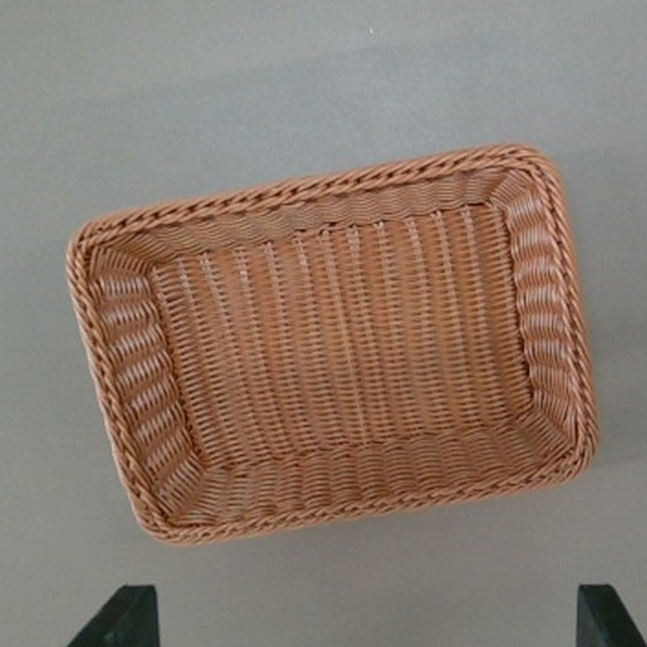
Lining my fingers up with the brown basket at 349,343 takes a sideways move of 4.1 cm left.
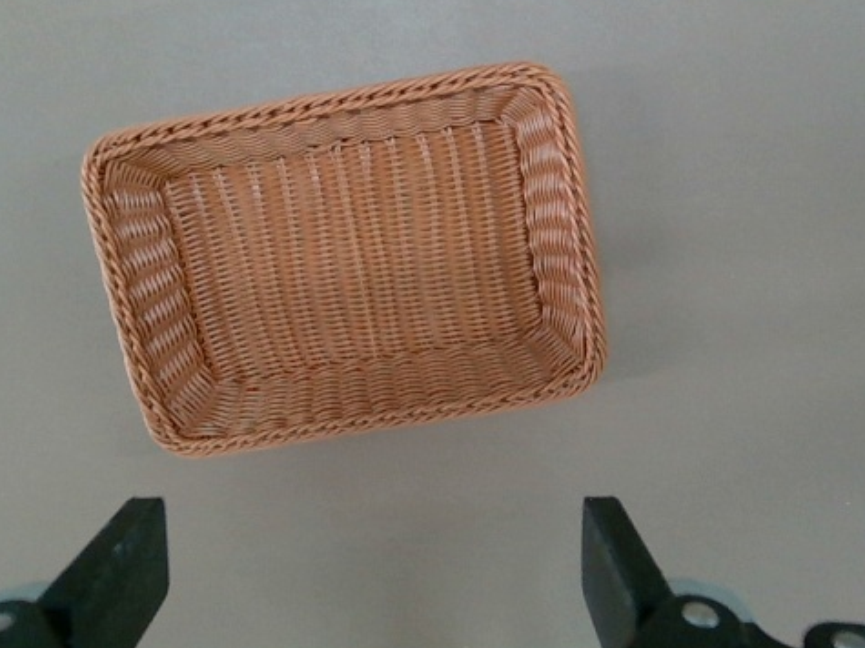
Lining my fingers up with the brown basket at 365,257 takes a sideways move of 3.4 cm left.
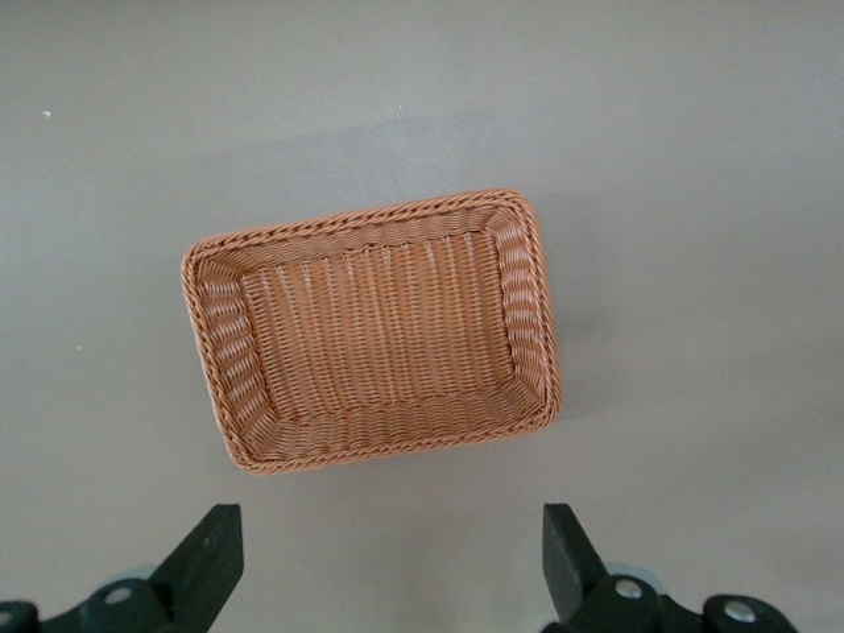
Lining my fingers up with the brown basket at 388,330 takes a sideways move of 3.1 cm left.
